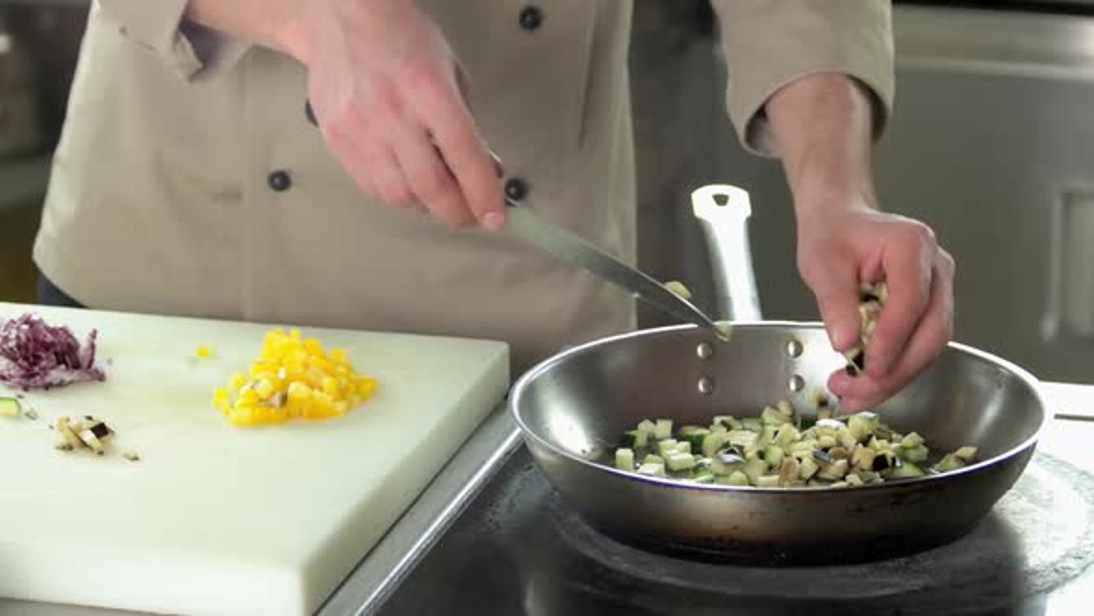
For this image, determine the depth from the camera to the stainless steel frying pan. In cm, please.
175 cm.

